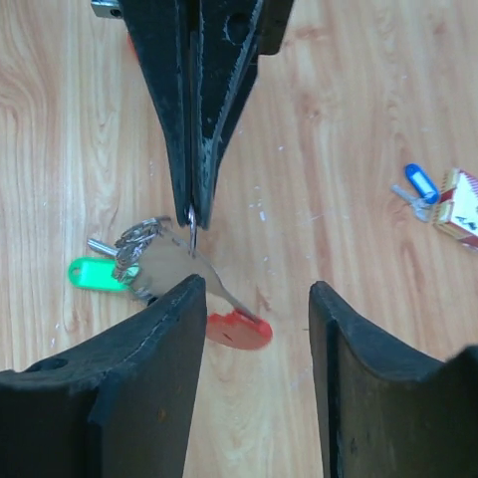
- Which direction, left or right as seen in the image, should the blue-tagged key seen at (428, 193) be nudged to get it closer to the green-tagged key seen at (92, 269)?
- left
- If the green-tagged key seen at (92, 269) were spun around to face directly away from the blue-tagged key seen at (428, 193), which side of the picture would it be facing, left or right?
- left
